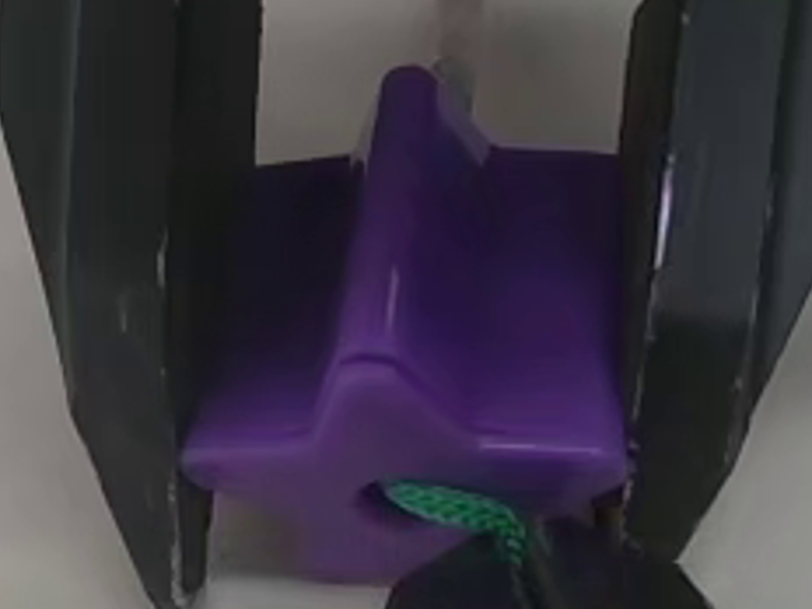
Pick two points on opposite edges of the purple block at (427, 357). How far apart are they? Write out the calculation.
Physical size ≈ 3.6 cm
Opposite edges: (380, 578), (475, 133)
Apparent size = √((475 - 380)² + (578 - 133)²) = 455 px
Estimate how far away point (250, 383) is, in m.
0.100
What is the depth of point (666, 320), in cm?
9.3
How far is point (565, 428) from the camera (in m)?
0.094
